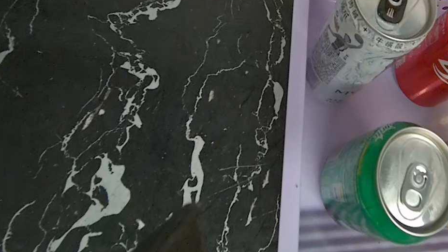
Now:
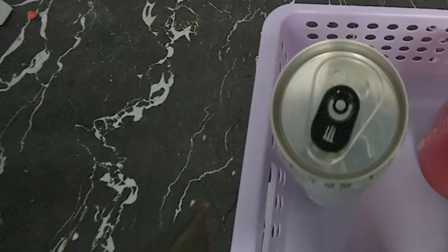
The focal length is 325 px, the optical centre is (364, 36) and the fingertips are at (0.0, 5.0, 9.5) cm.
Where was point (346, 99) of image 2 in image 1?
out of view
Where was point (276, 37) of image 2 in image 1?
out of view
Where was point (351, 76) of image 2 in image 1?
out of view
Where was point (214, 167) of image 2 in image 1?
[229, 66]
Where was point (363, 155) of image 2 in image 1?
[408, 29]
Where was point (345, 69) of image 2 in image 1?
out of view
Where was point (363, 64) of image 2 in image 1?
out of view
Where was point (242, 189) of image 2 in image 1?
[291, 68]
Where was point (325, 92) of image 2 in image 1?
out of view
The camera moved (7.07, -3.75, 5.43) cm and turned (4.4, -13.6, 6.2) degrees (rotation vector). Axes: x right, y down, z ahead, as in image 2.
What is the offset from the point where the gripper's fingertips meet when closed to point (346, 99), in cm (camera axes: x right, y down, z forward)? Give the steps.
Same point in image 1: out of view, so can't triangulate
Estimated depth ~ 13.0 cm
Right of the camera = (x - centre x) * depth / focal length = (346 - 364) * 13.0 / 325 = -0.7 cm
Down from the camera = (y - centre y) * depth / focal length = (99 - 36) * 13.0 / 325 = 2.5 cm
From the fingertips = (right, down, depth) - fingertips = (-0.7, 2.5, 13.0) - (0.0, 5.0, 9.5) = (-0.7, -2.5, 3.5) cm
Between the fingers? no
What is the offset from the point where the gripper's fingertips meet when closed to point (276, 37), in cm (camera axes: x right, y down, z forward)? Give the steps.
Same point in image 1: out of view, so can't triangulate
Estimated depth ~ 21.1 cm
Right of the camera = (x - centre x) * depth / focal length = (276 - 364) * 21.1 / 325 = -5.7 cm
Down from the camera = (y - centre y) * depth / focal length = (37 - 36) * 21.1 / 325 = 0.1 cm
From the fingertips = (right, down, depth) - fingertips = (-5.7, 0.1, 21.1) - (0.0, 5.0, 9.5) = (-5.7, -4.9, 11.6) cm
Between the fingers? no
